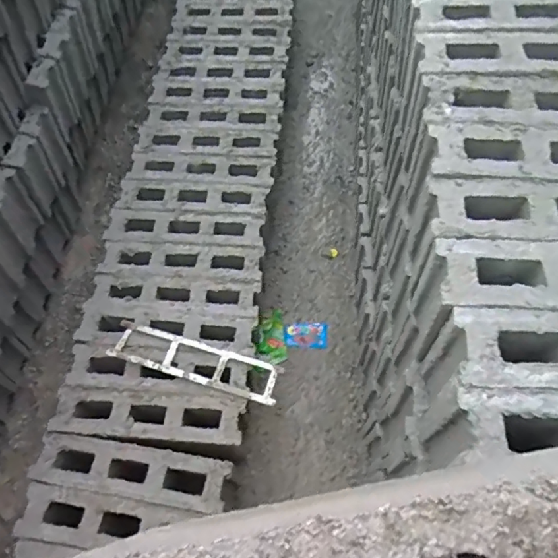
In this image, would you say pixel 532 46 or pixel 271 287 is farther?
pixel 271 287

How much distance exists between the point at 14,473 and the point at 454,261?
120.4 cm

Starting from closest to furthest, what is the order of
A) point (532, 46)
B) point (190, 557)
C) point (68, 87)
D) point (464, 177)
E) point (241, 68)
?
1. point (190, 557)
2. point (464, 177)
3. point (532, 46)
4. point (68, 87)
5. point (241, 68)

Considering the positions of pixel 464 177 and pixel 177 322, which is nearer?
pixel 464 177

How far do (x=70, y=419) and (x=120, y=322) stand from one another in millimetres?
232

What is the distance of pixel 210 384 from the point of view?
1.104m

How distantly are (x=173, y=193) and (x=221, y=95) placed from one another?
16.76 inches

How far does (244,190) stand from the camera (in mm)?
1375

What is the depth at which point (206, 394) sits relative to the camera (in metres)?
1.090

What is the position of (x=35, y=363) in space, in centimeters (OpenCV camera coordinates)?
(-67.5, 23.5, 140.3)

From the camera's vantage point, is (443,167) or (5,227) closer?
(443,167)

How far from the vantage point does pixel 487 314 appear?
1.928ft

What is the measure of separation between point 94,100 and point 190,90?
360 mm

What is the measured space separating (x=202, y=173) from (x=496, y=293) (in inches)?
39.33

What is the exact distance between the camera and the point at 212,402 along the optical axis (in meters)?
1.082

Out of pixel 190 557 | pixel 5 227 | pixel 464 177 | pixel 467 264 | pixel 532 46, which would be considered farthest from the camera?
pixel 5 227

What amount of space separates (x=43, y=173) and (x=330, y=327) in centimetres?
87.8

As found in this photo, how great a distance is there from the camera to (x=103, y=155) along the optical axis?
1834 millimetres

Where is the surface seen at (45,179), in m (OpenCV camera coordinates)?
(-0.608, -0.260, 1.317)

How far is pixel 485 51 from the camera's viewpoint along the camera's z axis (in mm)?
798

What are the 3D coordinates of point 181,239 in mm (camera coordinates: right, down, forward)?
(-253, -102, 1317)

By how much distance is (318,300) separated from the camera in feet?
4.946

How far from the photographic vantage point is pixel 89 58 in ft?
5.159
